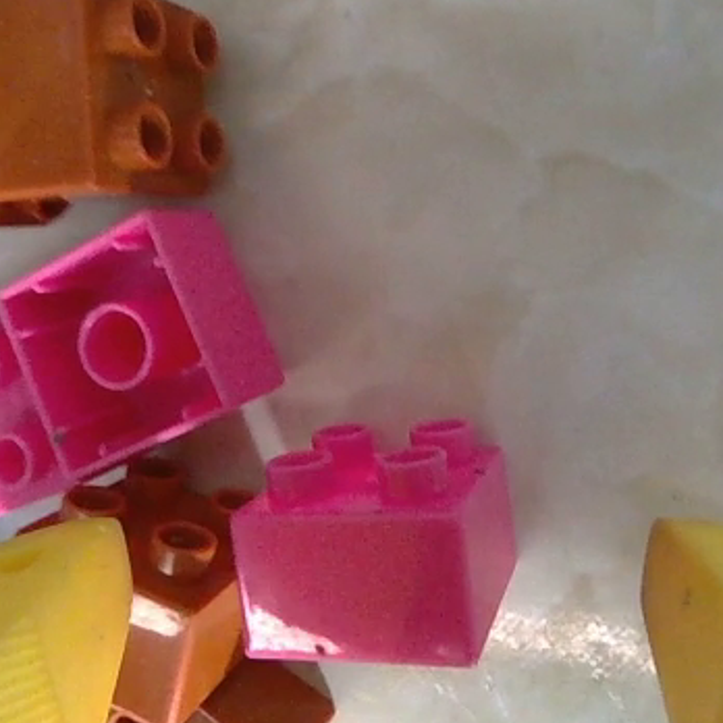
Gripper-view vertical move to the orange brick seen at 192,605 ... down
the pink brick seen at 372,543 sideways distance from gripper ... 2 millimeters left
the pink brick seen at 372,543 forward distance from tips along the approach axis ... 6 millimeters
remaining stroke from fingertips to the orange brick seen at 192,605 ... 11 millimeters
